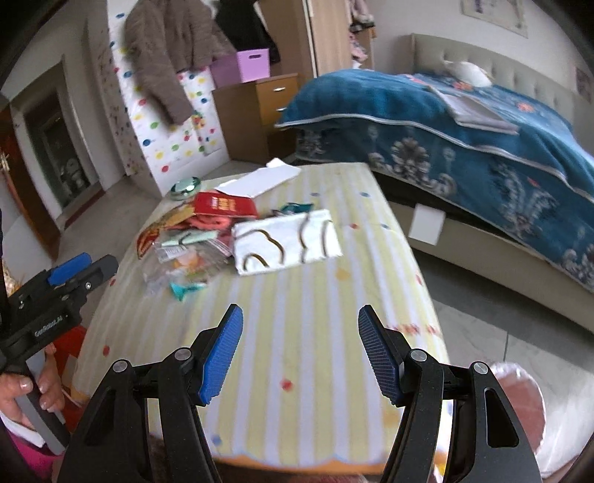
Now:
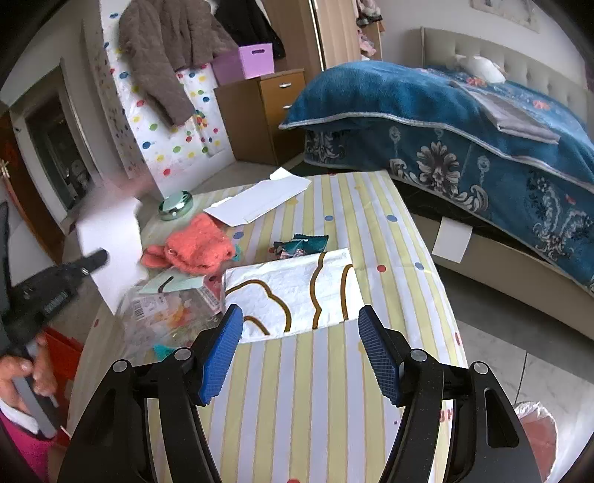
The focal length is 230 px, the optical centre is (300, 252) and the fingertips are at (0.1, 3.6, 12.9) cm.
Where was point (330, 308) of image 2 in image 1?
[314, 247]
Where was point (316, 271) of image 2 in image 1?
[303, 223]
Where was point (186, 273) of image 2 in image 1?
[202, 229]
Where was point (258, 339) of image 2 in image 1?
[259, 271]
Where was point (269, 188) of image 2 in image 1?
[266, 174]
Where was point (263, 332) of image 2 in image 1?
[263, 264]
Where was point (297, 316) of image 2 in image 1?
[289, 253]
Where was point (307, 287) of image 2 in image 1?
[297, 233]
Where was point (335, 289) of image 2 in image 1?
[317, 235]
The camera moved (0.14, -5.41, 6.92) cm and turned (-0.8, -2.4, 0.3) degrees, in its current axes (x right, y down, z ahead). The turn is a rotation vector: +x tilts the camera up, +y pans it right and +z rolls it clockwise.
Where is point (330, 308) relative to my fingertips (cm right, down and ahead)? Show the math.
Match in image 1: (314, 247)
Lens distortion: small
Corrected for the turn = (314, 247) rotated by (0.8, 2.4, -0.3) degrees = (324, 244)
Disparity in y = 244 - 308 = -64 px
Pixels from centre = 244 - 252 = -8 px
Depth = (focal length · move down - pixels from centre · move ahead) / disparity = (230 · (-5.41) - (-8) · 6.92) / (-64) = (-1244.3 - (-55.36)) / (-64) = -1188.94 / (-64) = 18.6 cm
Right of the camera ≈ 2.5 cm
Down from the camera ≈ 4.7 cm
From the fingertips = (right, down, depth) - fingertips = (2.5, 4.7, 18.6) - (0.1, 3.6, 12.9) = (2.4, 1.1, 5.7) cm
Would closing now pinch that exact spot? no
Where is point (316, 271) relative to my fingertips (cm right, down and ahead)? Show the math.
Match in image 1: (303, 223)
Lens distortion: small
Corrected for the turn = (303, 223) rotated by (0.8, 2.4, -0.3) degrees = (313, 220)
Disparity in y = 220 - 271 = -51 px
Pixels from centre = 220 - 252 = -32 px
Depth = (focal length · move down - pixels from centre · move ahead) / disparity = (230 · (-5.41) - (-32) · 6.92) / (-51) = (-1244.3 - (-221.44)) / (-51) = -1022.86 / (-51) = 20.1 cm
Right of the camera = (x - centre x) · depth / focal length = (316 - 300) · 20.1 / 230 = 1.4 cm
Down from the camera = (y - centre y) · depth / focal length = (271 - 252) · 20.1 / 230 = 1.7 cm
From the fingertips = (right, down, depth) - fingertips = (1.4, 1.7, 20.1) - (0.1, 3.6, 12.9) = (1.3, -1.9, 7.2) cm
Would closing now pinch that exact spot? no
